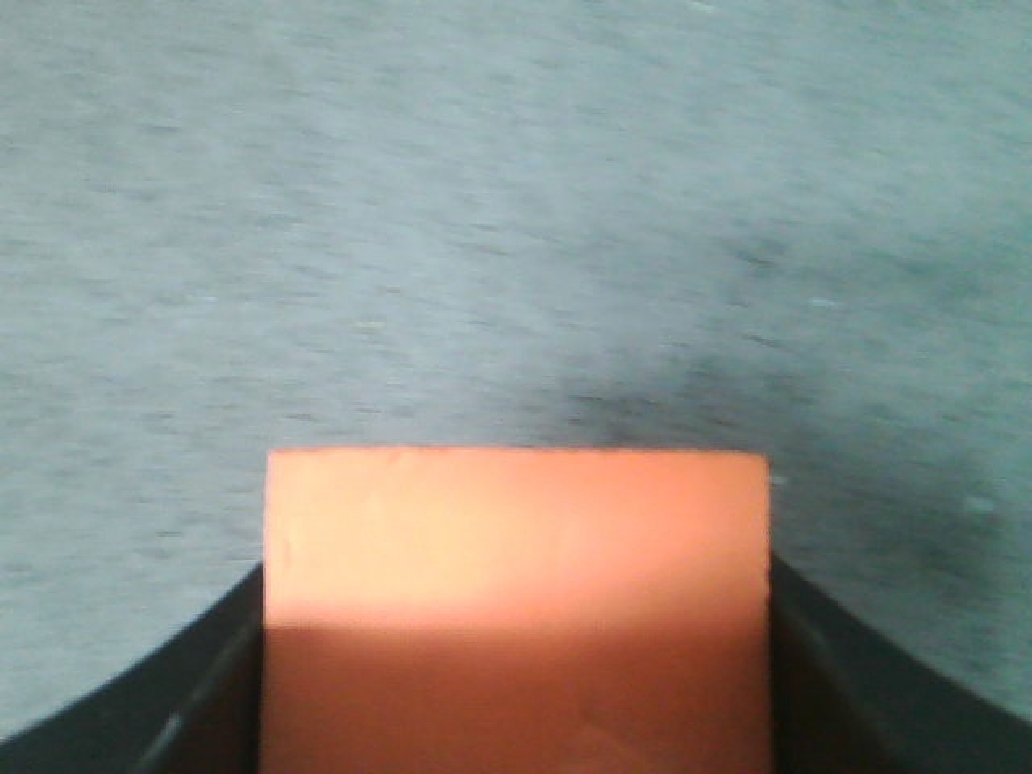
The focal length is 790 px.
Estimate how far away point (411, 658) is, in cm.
8.9
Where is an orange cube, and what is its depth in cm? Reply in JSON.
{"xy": [516, 603], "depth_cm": 9.0}
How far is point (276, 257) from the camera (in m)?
0.25
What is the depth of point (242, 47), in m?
0.27
